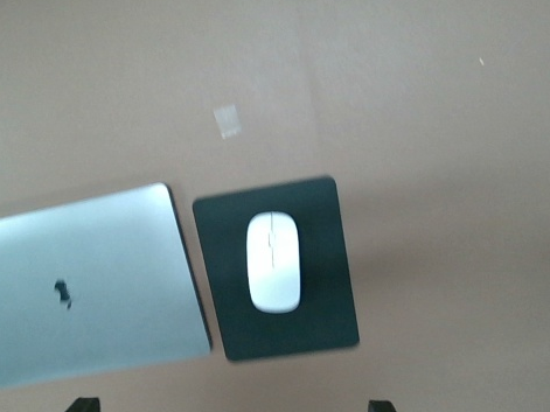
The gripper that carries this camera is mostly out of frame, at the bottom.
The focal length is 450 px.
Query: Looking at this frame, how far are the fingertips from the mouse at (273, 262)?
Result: 344 mm
